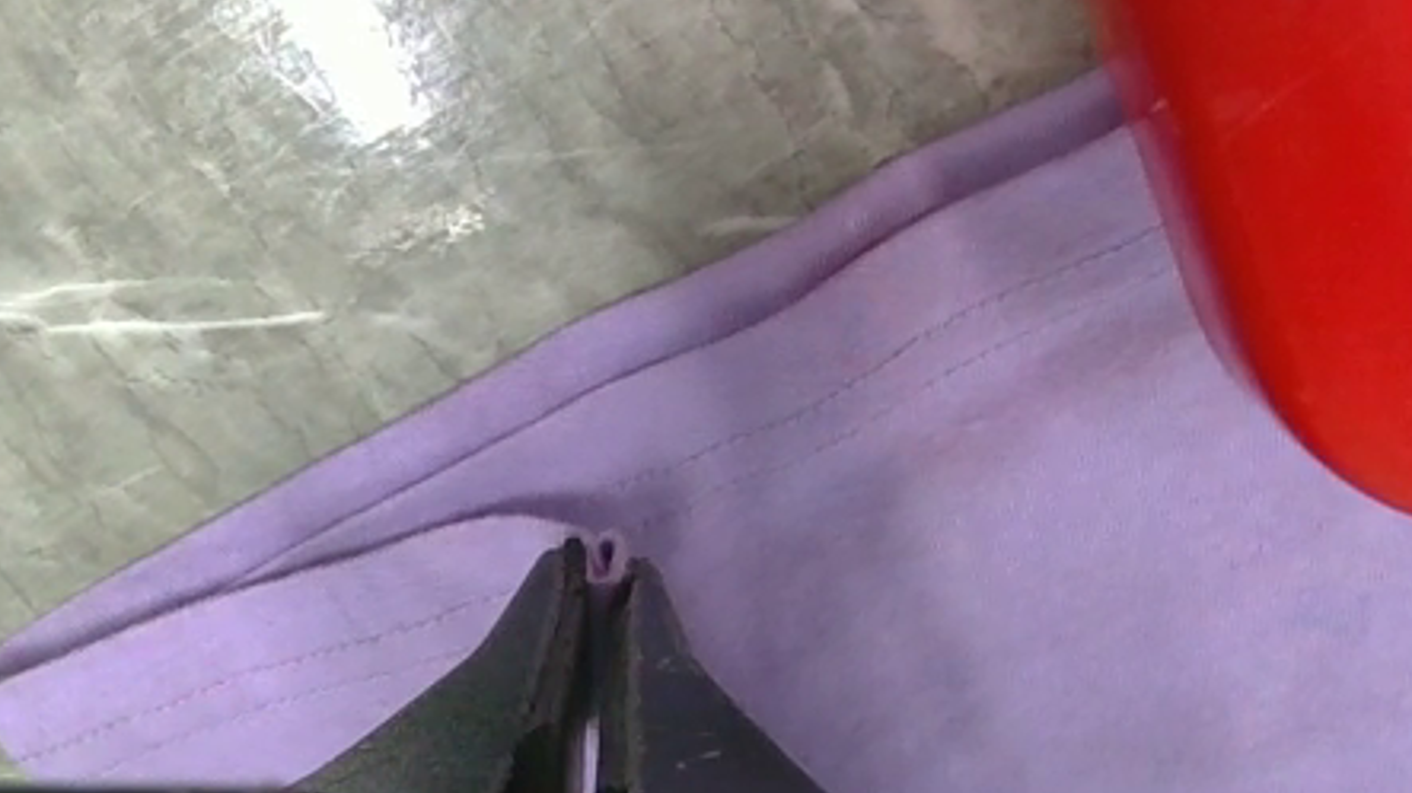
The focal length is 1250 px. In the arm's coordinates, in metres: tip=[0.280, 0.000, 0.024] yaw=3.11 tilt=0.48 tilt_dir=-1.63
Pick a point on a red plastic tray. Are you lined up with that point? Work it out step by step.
Red plastic tray: pixel (1397, 46)
Spot straight below the gripper: (612, 521)
Error right in the image ≈ 0.043 m
Error up in the image ≈ 0.068 m
Image right, in the arm's axes = (cos(yaw), sin(yaw)) = (cos(3.11), sin(3.11)) = (-1.000, 0.032)
Image up, in the arm's axes = (-sin(yaw), cos(yaw)) = (-0.032, -1.000)
Move = error right · image right + error up · image up = 0.043 · (-1.000, 0.032) + 0.068 · (-0.032, -1.000) = (-0.045, -0.067) m
Goal = tip + move = (0.280, 0.000) + (-0.045, -0.067) = (0.235, -0.067) m
Distance to move = √((-0.045)² + (-0.067)²) = 0.081 m
Lined up (within 0.02 m)? 0.081 ≥ 0.02, so no
